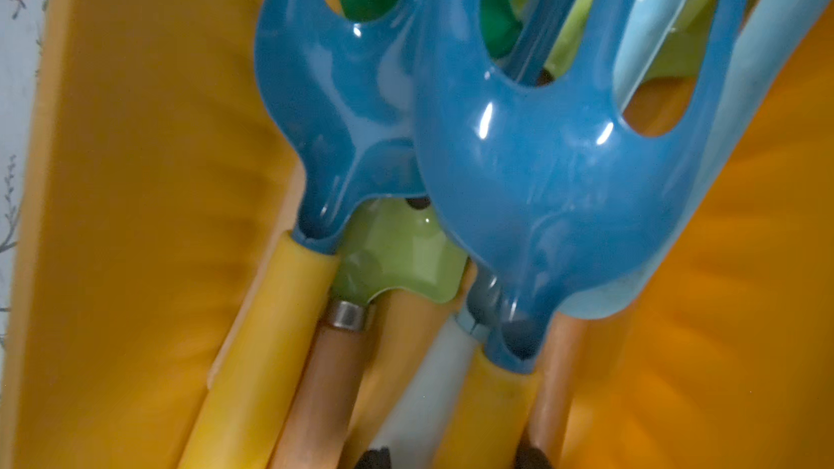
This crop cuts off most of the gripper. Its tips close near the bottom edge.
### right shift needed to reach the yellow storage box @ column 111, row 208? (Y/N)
N

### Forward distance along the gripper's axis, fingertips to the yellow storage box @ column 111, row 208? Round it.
About 2 centimetres, forward only.

